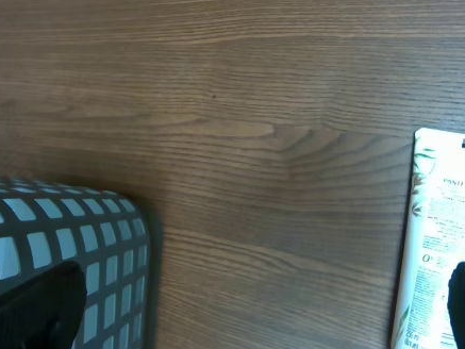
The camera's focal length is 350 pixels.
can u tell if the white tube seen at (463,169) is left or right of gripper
I'd say right.
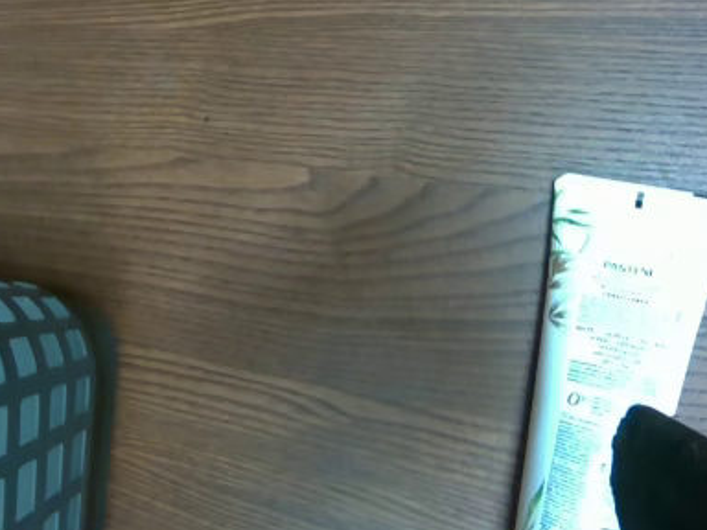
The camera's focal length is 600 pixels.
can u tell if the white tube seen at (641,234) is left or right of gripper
I'd say right.
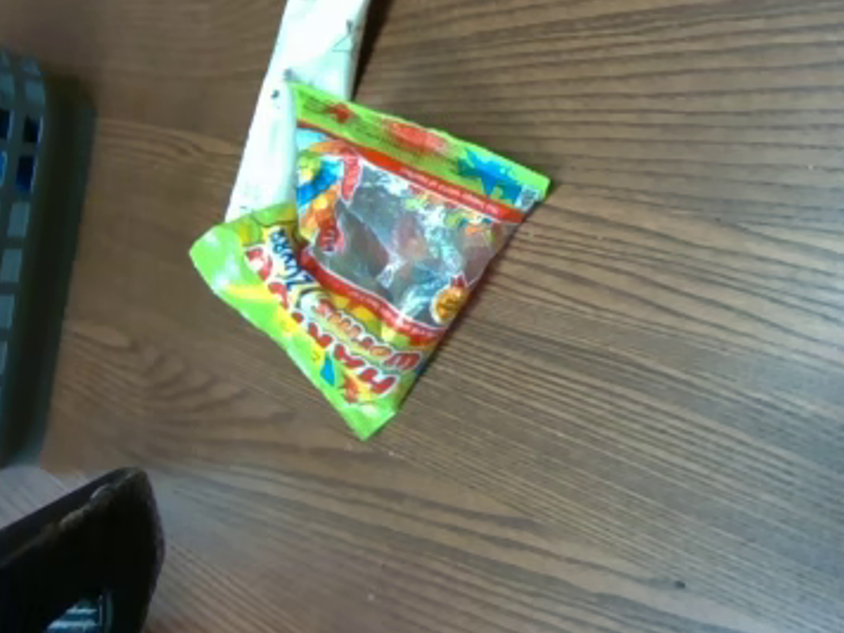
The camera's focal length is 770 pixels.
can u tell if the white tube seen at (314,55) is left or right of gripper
I'd say left.
